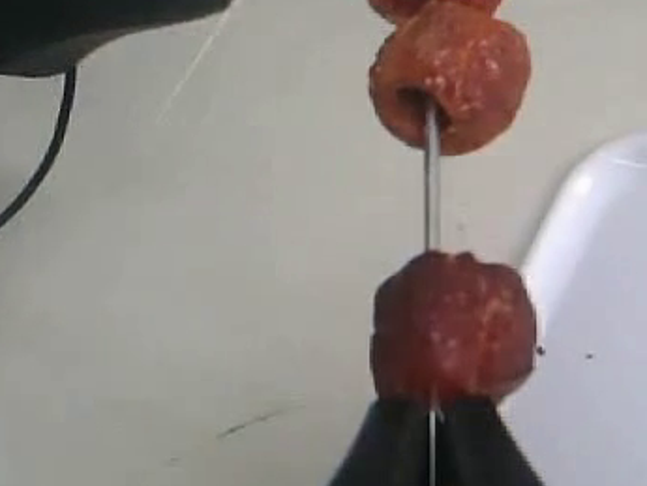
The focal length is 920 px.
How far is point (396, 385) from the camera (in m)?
0.11
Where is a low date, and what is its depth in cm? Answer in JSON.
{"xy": [454, 327], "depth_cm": 10.8}
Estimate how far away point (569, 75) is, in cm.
43.7
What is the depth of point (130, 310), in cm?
63.4
